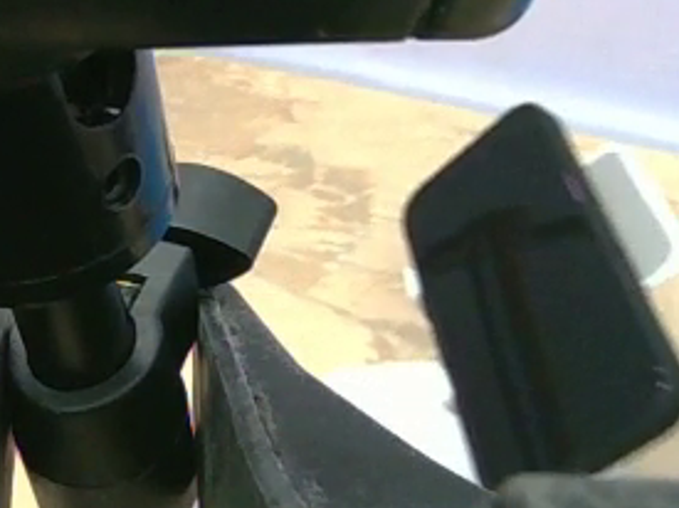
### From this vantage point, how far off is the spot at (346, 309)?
~51.4cm

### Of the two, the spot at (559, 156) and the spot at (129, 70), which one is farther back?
the spot at (559, 156)

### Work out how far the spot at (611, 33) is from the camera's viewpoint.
~61.1cm

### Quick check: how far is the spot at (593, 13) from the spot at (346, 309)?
~22.2cm

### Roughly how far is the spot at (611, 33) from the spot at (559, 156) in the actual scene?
~22.8cm

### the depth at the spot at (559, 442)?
~35.9cm

